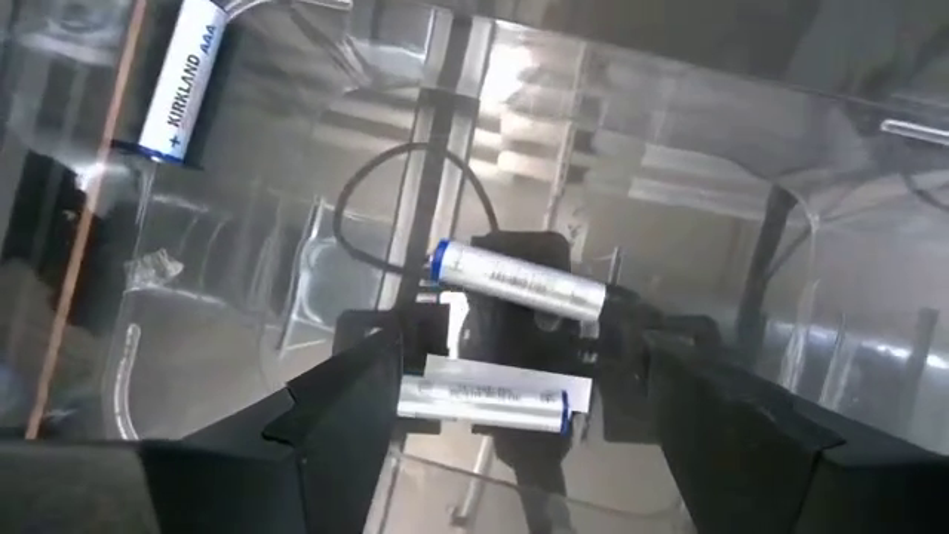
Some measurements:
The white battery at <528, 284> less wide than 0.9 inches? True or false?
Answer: True
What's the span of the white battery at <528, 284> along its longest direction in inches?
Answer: The longest side of the white battery at <528, 284> is approximately 1.7 inches.
